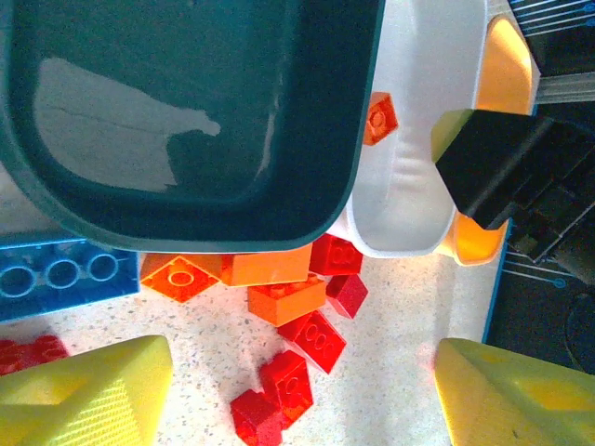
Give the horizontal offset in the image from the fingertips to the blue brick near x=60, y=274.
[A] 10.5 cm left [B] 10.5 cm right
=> A
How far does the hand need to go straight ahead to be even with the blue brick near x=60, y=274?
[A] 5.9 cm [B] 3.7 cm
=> A
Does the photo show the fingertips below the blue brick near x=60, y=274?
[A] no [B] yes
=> B
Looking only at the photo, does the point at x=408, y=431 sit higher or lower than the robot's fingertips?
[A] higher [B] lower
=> B
